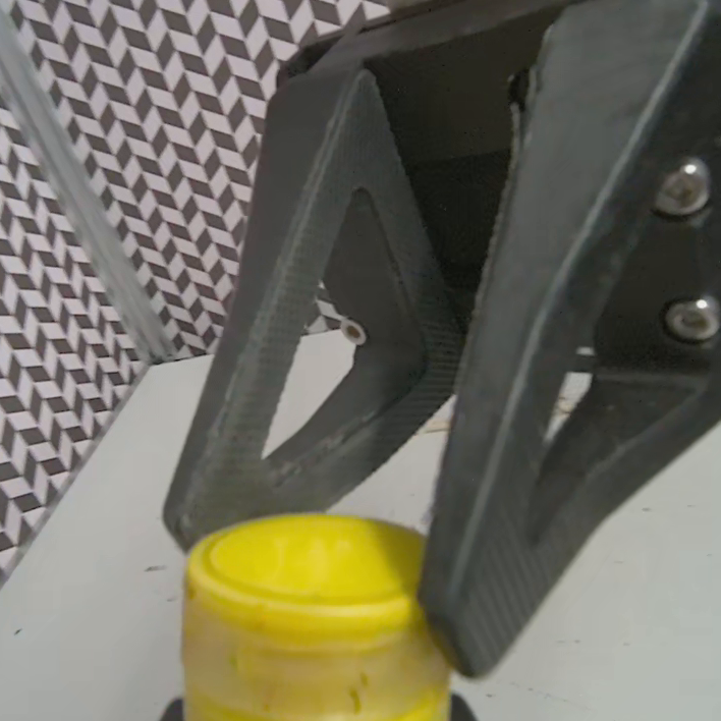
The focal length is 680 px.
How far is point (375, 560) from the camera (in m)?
0.081
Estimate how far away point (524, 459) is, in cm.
7.8
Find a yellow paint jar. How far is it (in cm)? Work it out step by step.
Location: (315, 669)
Edge pixels: (185, 703), (447, 703)
Size in the image = 447 - 185 = 262 px
Actual size ≈ 3.0 cm
Distance from the camera = focal length * actual size / size in the image = 680 * 3.0 / 262 = 7.8 cm
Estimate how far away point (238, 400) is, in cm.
9.9
